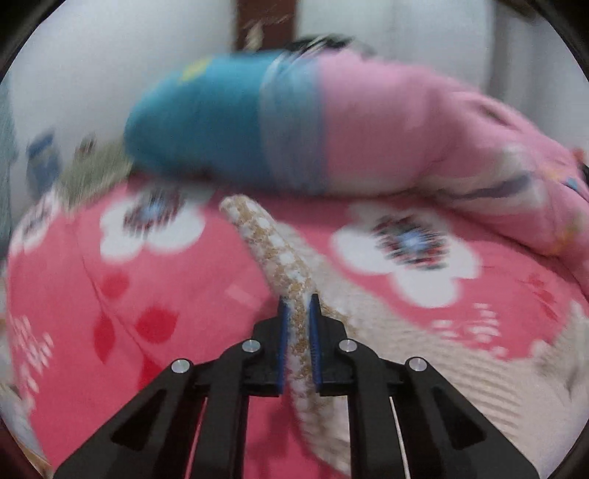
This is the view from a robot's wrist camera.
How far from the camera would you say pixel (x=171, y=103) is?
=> 28.0 centimeters
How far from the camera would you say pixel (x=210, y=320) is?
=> 20.0 centimeters
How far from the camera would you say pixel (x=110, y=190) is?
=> 37.5 centimeters
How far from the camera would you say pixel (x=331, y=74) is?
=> 23.1 centimeters
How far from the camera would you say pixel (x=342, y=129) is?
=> 26.7 centimeters
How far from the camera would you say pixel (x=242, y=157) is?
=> 33.5 centimeters
